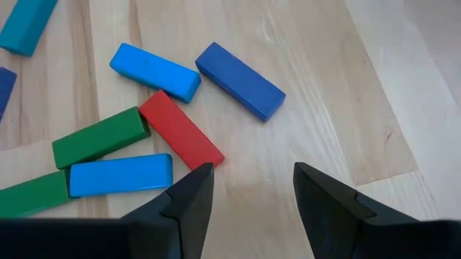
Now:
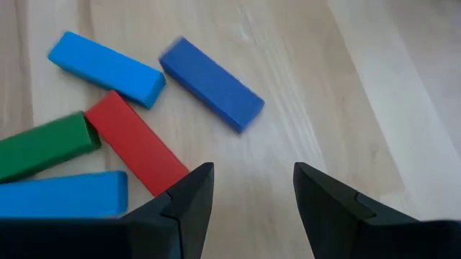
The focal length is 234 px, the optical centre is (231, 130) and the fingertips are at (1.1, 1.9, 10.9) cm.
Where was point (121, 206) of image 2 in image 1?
[168, 180]
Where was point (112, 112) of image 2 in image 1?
[159, 107]
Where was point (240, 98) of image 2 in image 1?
[264, 92]
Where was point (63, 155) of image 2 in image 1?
[123, 142]
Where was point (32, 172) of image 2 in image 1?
[100, 155]
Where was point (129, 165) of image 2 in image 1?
[173, 149]
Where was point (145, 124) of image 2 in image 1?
[185, 116]
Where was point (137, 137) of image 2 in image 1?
[180, 126]
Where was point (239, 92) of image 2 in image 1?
[263, 86]
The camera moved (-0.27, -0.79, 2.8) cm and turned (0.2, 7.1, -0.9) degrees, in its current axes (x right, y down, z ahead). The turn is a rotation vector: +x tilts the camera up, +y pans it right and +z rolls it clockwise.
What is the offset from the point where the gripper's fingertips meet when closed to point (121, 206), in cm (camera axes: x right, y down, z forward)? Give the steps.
Same point in image 1: (168, 180)
Lens distortion: small
With the camera's turn undone = (168, 180) rotated by (-0.2, -7.1, 0.9) degrees = (135, 182)
Disparity in y = 182 - 206 = -24 px
Pixels from centre = 182 - 130 = 52 px
Depth = (focal length * move down - pixels from centre * move ahead) / disparity = (234 * (-0.79) - 52 * 2.8) / (-24) = (-184.86 - 145.6) / (-24) = -330.46 / (-24) = 13.8 cm
Right of the camera = (x - centre x) * depth / focal length = (121 - 231) * 13.8 / 234 = -6.5 cm
Down from the camera = (y - centre y) * depth / focal length = (206 - 130) * 13.8 / 234 = 4.5 cm
Offset = (right, down, depth) - fingertips = (-6.5, 4.5, 13.8) - (1.1, 1.9, 10.9) = (-7.6, 2.6, 2.9) cm
Would closing now pinch that exact spot? no
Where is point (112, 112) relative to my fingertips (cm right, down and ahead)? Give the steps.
Same point in image 1: (159, 107)
Lens distortion: small, but the parallax is too slight for a reliable depth
Estimated depth ≈ 14.7 cm
Right of the camera = (x - centre x) * depth / focal length = (112 - 231) * 14.7 / 234 = -7.5 cm
Down from the camera = (y - centre y) * depth / focal length = (112 - 130) * 14.7 / 234 = -1.1 cm
Offset = (right, down, depth) - fingertips = (-7.5, -1.1, 14.7) - (1.1, 1.9, 10.9) = (-8.6, -3.0, 3.8) cm
Would closing now pinch that exact spot? no
